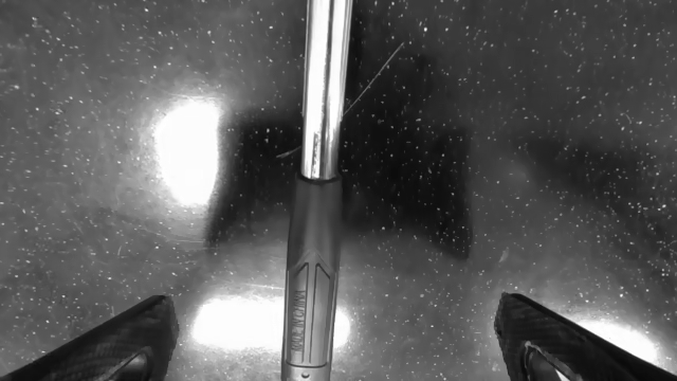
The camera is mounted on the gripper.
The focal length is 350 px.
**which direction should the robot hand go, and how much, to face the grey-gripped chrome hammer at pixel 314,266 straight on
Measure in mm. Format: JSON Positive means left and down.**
{"left_mm": 7, "down_mm": -9}

